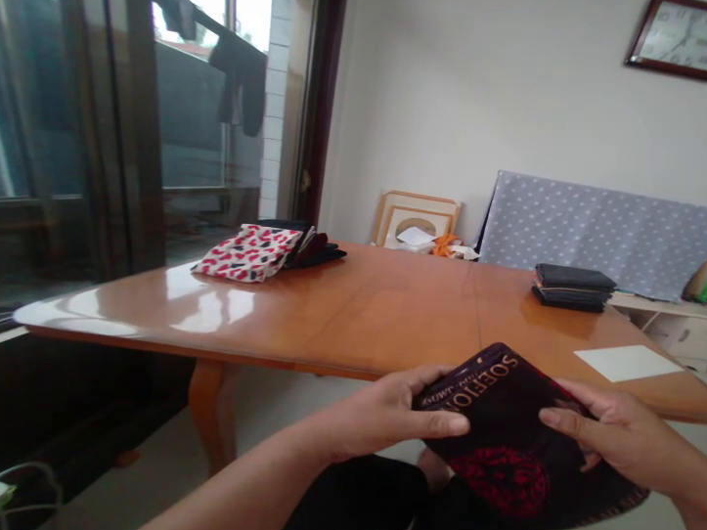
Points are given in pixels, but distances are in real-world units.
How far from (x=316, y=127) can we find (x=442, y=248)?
1.01 metres

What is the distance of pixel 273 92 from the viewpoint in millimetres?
1619

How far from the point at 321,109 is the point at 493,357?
173.6cm

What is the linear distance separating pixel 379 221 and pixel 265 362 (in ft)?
5.17

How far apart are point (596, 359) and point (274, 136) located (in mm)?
1848

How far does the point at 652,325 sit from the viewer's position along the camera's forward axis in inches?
55.95

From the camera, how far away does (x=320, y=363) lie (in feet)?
1.82

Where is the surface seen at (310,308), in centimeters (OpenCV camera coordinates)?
(-8.0, 12.3, 75.0)

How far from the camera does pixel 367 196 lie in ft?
6.53

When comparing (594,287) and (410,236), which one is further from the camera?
(410,236)

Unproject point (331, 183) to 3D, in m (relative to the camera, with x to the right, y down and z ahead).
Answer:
(-0.119, -0.652, 1.985)

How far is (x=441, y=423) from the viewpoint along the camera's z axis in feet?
0.86

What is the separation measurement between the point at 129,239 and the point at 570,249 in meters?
1.83

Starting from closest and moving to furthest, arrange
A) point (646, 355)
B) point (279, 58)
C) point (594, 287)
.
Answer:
point (646, 355) → point (594, 287) → point (279, 58)

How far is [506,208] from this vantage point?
149.9 cm

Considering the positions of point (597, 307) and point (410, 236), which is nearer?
point (597, 307)

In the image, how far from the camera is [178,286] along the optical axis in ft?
8.99

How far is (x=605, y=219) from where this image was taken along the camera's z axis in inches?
54.10

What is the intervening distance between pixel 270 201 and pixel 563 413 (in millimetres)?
1906

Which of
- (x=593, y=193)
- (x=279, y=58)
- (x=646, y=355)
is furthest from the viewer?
(x=279, y=58)

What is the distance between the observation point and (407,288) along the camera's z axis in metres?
0.88

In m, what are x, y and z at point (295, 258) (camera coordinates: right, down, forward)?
(-0.142, -0.025, 0.948)

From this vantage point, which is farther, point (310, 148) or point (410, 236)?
point (410, 236)
